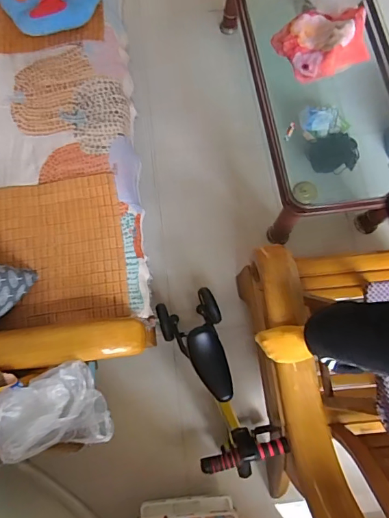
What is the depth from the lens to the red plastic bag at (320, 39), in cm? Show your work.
Edges: (271, 44), (367, 44)
Physical size parallel to the image plane ≈ 32.5 cm
Size in the image = 367 − 271 = 96 px
Focal length ≈ 410 px
Depth = focal length × physical size / size in the image = 410 × 32.5 / 96 = 138.8 cm
